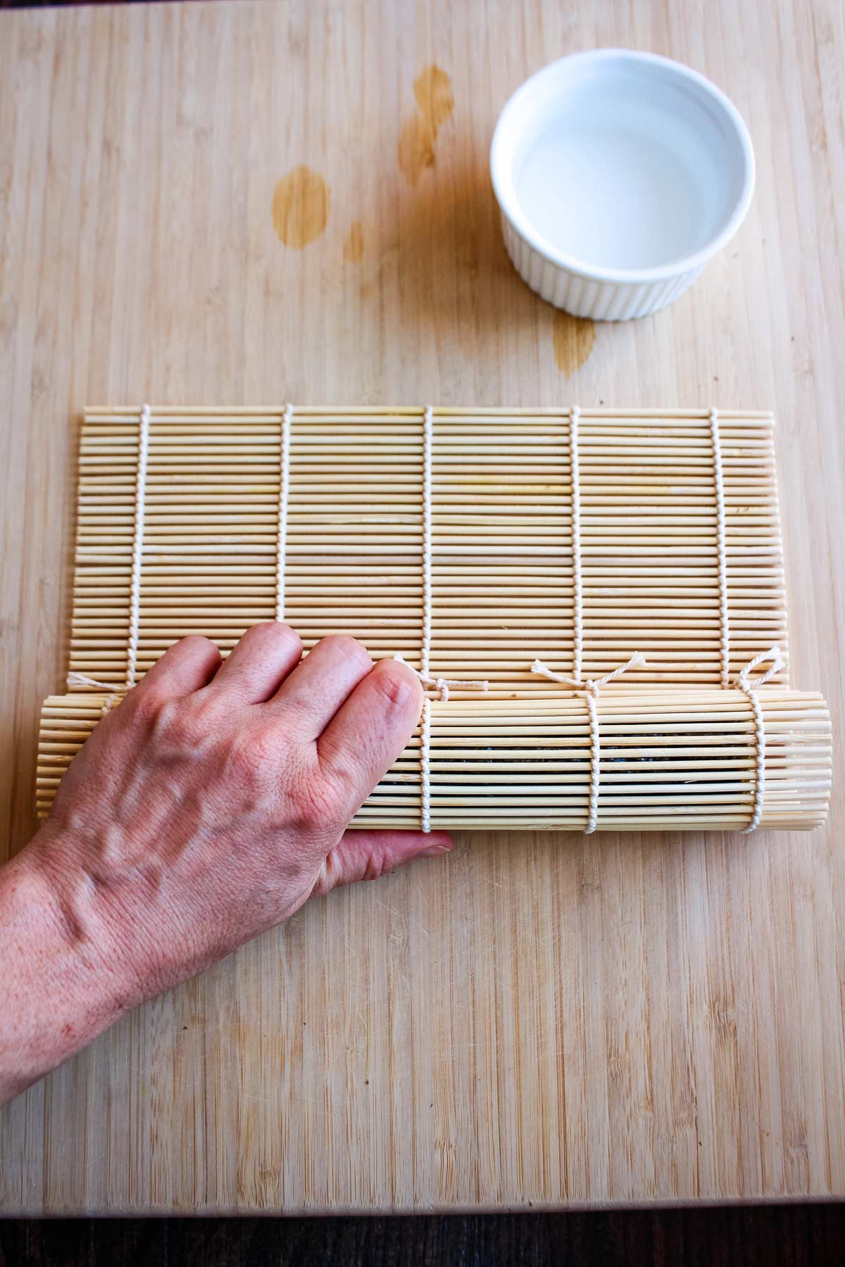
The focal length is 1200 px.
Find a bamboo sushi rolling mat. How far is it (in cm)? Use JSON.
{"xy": [474, 595], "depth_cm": 38.8}
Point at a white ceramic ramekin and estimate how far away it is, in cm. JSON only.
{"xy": [617, 180], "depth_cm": 39.5}
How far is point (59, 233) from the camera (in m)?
0.421
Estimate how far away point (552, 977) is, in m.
0.377
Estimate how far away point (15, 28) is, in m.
0.434
